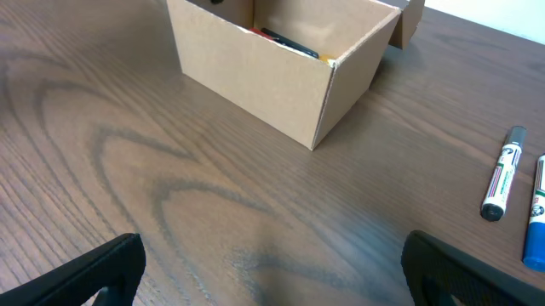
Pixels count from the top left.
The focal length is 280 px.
Question: Estimate how much forward motion is left before the fingertips come level with the white marker at (495, 203). Reply in plain English.
Answer: Measured along the approach axis, the fingertips are short of the white marker at (495, 203) by 12.5 cm.

Question: Estimate how much forward motion is left before the fingertips come level with the box at (298, 90). Reply in plain English.
Answer: Measured along the approach axis, the fingertips are short of the box at (298, 90) by 16.4 cm.

Question: How far apart sideways are the gripper tips and the white marker at (495, 203), and in what direction? Reply in plain English.
Answer: The arm's lateral step to align the jaws with the white marker at (495, 203) is 19.3 cm to the right.

